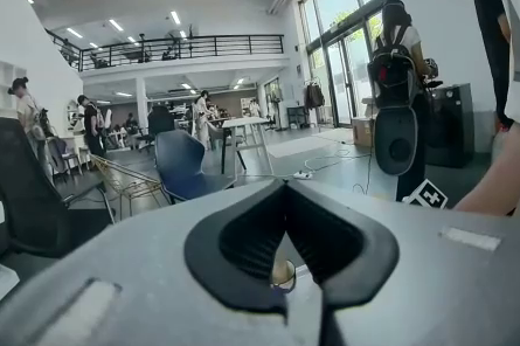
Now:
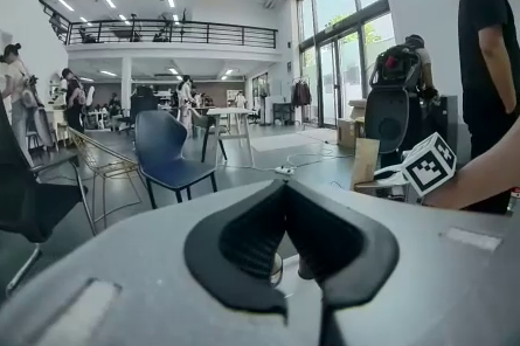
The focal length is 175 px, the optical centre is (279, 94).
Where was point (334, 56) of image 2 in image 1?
[343, 55]
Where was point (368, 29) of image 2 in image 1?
[373, 24]
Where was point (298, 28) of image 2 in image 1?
[303, 31]
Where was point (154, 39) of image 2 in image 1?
[164, 57]
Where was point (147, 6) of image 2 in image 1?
[154, 26]
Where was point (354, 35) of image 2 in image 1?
[360, 31]
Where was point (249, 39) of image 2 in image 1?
[256, 47]
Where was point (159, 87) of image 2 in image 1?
[174, 102]
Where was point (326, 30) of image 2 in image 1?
[331, 30]
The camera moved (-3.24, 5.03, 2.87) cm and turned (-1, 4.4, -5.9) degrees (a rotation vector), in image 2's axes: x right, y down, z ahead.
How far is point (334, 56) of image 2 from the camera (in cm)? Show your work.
Match in image 1: (343, 55)
Lens distortion: small
Without the rotation = (343, 55) rotated by (1, -4.4, 5.9) degrees = (332, 59)
Shift in y = 59 - 56 = 3 px, too small to triangulate
Depth by eye ≈ 440.4 cm
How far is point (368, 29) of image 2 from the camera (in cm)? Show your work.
Match in image 1: (373, 24)
Lens distortion: too large to triangulate
Depth by eye ≈ 345.3 cm
